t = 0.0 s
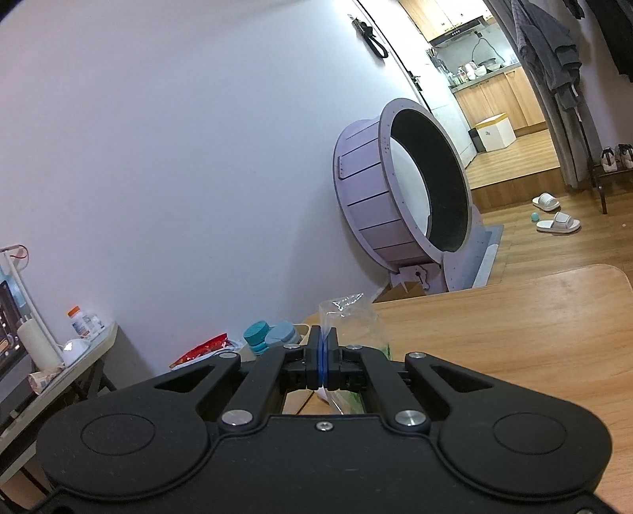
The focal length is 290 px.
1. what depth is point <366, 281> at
~1438 mm.
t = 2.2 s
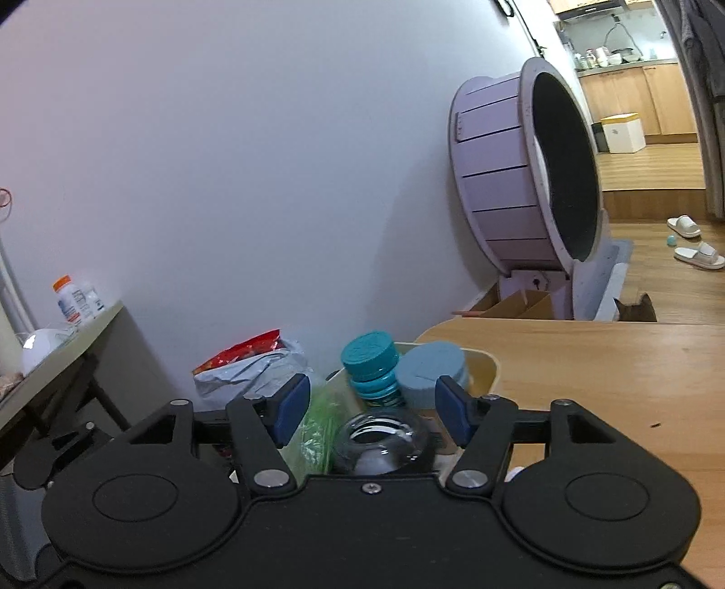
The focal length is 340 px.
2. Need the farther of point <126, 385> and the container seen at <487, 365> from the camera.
Point <126, 385>.
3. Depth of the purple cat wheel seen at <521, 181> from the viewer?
~820 mm.
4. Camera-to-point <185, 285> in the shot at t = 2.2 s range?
~666 mm.
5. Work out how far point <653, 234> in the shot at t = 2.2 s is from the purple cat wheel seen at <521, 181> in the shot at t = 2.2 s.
~1075 mm.
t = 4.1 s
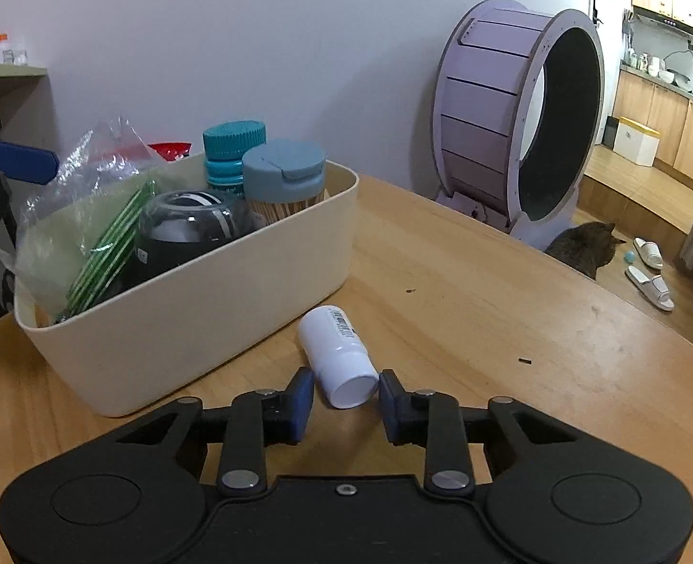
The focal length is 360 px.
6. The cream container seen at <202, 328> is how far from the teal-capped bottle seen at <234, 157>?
~118 mm.
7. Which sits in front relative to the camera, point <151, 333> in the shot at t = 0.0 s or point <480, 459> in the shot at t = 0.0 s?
Point <480, 459> in the shot at t = 0.0 s.
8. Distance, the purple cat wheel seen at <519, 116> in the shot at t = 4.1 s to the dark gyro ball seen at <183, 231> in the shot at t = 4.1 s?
~847 mm.
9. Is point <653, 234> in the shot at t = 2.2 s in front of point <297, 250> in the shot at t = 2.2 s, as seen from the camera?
No.
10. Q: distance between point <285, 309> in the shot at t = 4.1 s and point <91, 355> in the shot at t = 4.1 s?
~100 mm.
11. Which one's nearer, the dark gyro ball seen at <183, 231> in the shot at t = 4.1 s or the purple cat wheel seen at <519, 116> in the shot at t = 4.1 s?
The dark gyro ball.
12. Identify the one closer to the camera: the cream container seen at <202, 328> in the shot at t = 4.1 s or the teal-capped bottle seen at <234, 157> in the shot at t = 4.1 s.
The cream container.
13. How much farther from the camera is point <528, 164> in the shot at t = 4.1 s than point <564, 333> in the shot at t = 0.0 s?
1109 mm.
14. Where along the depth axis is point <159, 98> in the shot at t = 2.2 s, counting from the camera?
~556 mm.
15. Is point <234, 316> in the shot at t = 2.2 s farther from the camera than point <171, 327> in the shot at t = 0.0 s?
No.
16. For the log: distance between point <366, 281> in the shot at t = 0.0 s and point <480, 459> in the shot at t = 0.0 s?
~1410 mm.
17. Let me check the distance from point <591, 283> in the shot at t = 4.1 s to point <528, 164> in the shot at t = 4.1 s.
~1339 mm.
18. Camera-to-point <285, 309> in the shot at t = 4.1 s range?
~184 mm.
